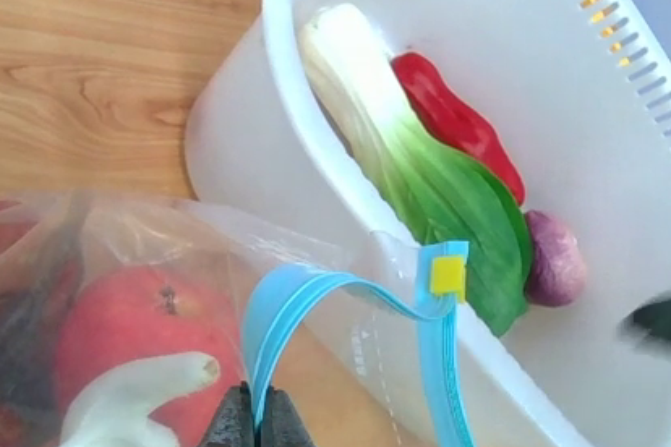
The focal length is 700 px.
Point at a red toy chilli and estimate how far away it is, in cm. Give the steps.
Pixel: (451, 120)
Endpoints: (393, 60), (524, 194)
Span in the image = sqrt((524 - 393)**2 + (194 - 60)**2) = 187 px
Actual span ~ 14.2 cm
Depth = focal length * actual span / span in the image = 700 * 14.2 / 187 = 53.2 cm
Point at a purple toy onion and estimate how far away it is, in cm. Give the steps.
Pixel: (555, 284)
Endpoints: (554, 307), (556, 219)
Span in the image = sqrt((556 - 554)**2 + (307 - 219)**2) = 88 px
Actual span ~ 6.4 cm
Depth = focal length * actual span / span in the image = 700 * 6.4 / 88 = 50.9 cm
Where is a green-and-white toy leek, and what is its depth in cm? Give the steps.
Pixel: (451, 201)
Endpoints: (304, 24), (522, 288)
Span in the image = sqrt((522 - 304)**2 + (288 - 24)**2) = 342 px
Actual span ~ 21.5 cm
Depth = focal length * actual span / span in the image = 700 * 21.5 / 342 = 44.0 cm
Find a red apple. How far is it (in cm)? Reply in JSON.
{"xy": [145, 315], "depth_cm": 24.8}
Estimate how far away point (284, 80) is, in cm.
28.1
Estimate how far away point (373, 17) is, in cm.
49.8
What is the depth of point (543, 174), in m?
0.533
